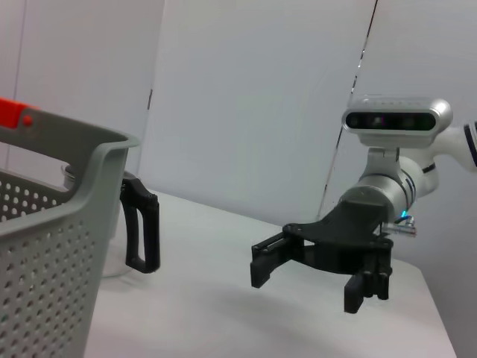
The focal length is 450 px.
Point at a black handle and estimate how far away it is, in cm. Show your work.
Position in the image: (136, 198)
Opposite edges: (137, 178), (145, 273)
Apparent size = √((145 − 137)² + (273 − 178)²) = 95 px
Actual size ≈ 11.0 cm
Depth = focal length × actual size ÷ apparent size = 450 × 11.0 ÷ 95 = 52.1 cm
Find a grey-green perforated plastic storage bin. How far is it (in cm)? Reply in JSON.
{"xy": [55, 231], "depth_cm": 27.3}
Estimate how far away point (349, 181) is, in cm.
87.3
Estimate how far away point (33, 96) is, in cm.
59.7
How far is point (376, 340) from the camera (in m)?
0.538
